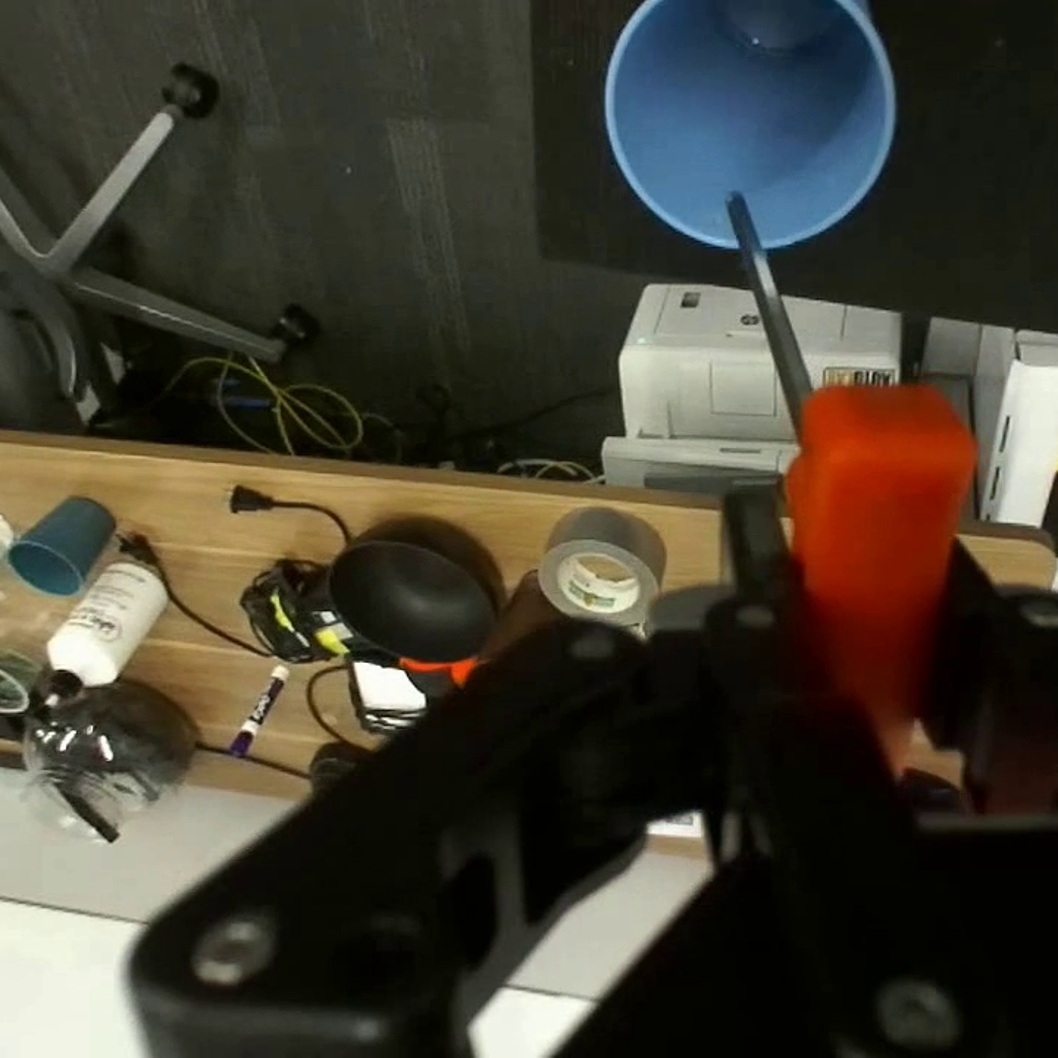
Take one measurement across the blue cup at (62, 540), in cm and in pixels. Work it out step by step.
Real size ≈ 10.2 cm
Opposite edges: (33, 587), (88, 500)
Apparent size = √((88 - 33)² + (587 - 500)²) = 103 px
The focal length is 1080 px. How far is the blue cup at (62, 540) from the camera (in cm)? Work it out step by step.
Distance from the camera = focal length · real size / apparent size = 1080 · 10.2 / 103 = 107.0 cm
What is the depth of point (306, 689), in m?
1.196
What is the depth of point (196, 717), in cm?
129.3
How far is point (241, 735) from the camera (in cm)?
123.2
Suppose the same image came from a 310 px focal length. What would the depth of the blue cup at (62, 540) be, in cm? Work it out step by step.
Distance from the camera = focal length · real size / apparent size = 310 · 10.2 / 103 = 30.7 cm
